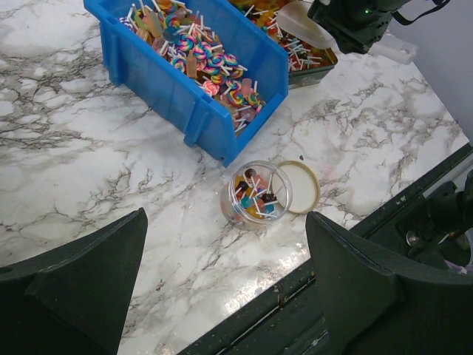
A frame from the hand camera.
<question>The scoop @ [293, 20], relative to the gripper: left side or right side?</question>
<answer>The scoop @ [293, 20]? right.</answer>
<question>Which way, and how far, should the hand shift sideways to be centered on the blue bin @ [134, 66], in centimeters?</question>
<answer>I'd say 12.4 centimeters to the left.</answer>
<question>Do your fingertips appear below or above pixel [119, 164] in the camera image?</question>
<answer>In the camera image, the fingertips are below pixel [119, 164].</answer>
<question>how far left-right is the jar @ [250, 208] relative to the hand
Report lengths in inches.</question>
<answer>For the jar @ [250, 208]: 0.8 inches to the right.</answer>
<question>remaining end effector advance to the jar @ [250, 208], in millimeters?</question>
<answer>It's 134 millimeters.</answer>
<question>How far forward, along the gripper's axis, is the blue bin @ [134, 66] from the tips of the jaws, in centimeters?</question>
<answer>The blue bin @ [134, 66]: 25.9 centimeters.</answer>
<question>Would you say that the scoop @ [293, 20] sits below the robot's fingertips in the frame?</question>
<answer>No.</answer>
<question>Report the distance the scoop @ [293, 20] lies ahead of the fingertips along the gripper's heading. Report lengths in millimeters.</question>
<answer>411 millimeters or so.</answer>
